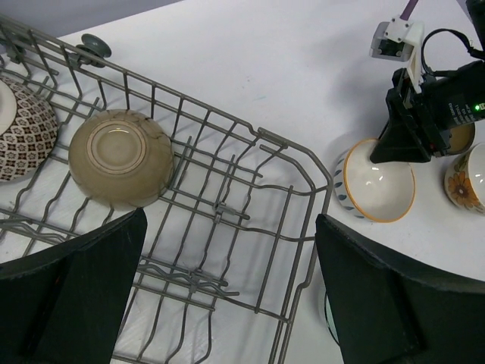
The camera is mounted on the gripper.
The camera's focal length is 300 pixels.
Operator: Which direction should the gripper move sideways to give the tan flower bowl at pixel (465, 174) a wide berth?
Robot: left
Operator: The rack at pixel (229, 253) is fixed in place; which horizontal direction should the tan flower bowl at pixel (465, 174) be shifted to reach it?
Robot: left
Operator: Would getting the brown-patterned bowl at pixel (27, 117) to the tan flower bowl at pixel (465, 174) involve moving it closer to the camera or farther from the camera?
Robot: farther
